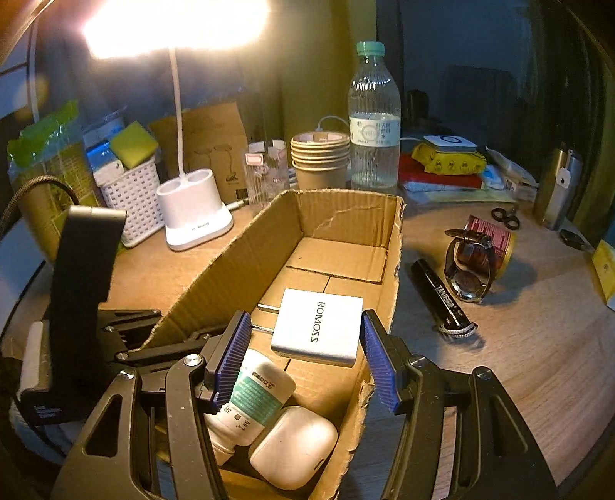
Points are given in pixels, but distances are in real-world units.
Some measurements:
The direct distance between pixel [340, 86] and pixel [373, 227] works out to 11.1 inches.
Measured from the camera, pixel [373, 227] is 9.8 inches away.
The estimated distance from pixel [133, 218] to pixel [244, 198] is 7.3 inches.
